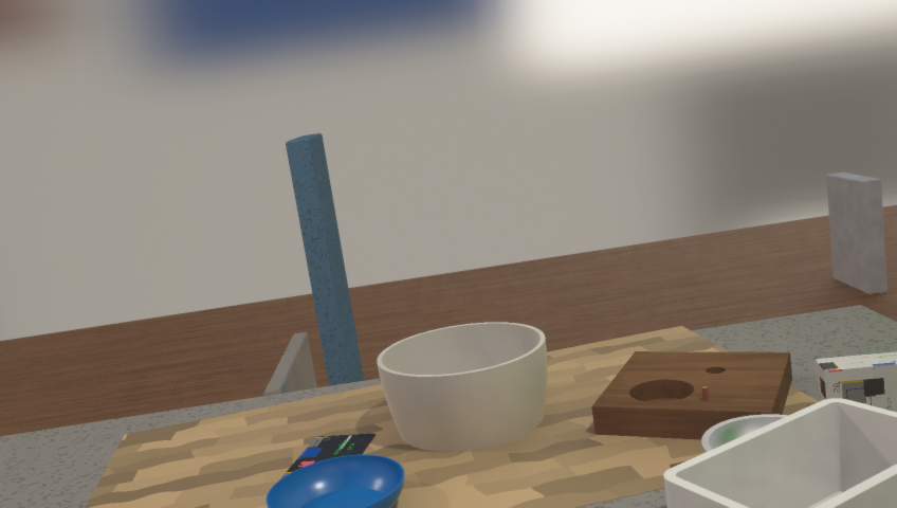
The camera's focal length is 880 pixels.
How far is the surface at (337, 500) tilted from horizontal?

0°

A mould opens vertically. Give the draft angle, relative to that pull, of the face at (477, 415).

8°

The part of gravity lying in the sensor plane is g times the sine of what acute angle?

80°

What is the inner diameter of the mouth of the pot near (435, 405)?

13.2 cm

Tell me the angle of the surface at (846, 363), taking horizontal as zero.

2°

